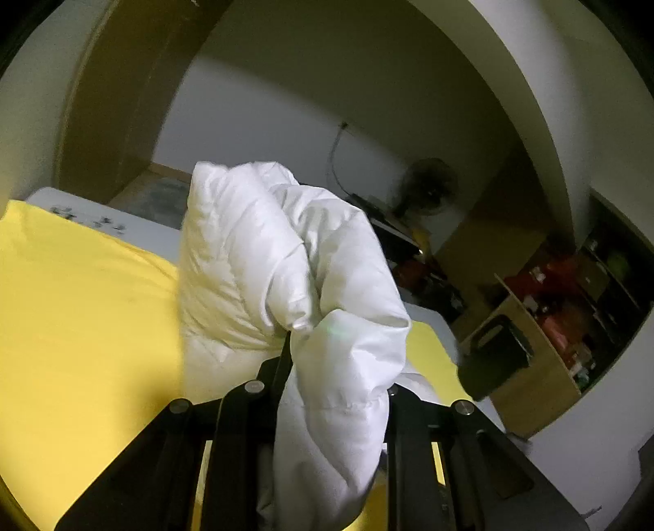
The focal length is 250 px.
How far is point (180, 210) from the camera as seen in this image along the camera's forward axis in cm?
127.4

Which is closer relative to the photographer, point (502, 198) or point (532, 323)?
point (532, 323)

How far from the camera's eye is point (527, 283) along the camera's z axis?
1608 mm

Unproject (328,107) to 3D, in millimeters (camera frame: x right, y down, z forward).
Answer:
(33, -1272, 1633)

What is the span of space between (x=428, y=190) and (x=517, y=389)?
5.595ft

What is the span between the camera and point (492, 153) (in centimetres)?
210.1

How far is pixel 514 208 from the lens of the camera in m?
2.044

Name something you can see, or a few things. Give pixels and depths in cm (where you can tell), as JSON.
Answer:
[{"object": "yellow sheet", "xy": [82, 326]}, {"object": "white puffy quilted jacket", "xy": [286, 266], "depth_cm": 11.2}, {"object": "standing fan", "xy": [427, 190], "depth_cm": 184.7}]

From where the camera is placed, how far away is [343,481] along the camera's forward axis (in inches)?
2.27

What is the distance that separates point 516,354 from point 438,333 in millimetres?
340

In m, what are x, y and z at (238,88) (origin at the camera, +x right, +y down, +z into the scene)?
(-0.613, -1.338, 1.391)

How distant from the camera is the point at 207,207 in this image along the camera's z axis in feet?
0.388

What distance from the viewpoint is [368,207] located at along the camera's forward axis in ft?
6.203

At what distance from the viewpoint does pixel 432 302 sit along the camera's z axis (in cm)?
214.0

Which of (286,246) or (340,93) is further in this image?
(340,93)

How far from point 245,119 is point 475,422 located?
6.643 feet

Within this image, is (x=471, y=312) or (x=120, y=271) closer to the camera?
(x=120, y=271)

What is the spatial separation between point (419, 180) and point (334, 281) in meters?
2.057
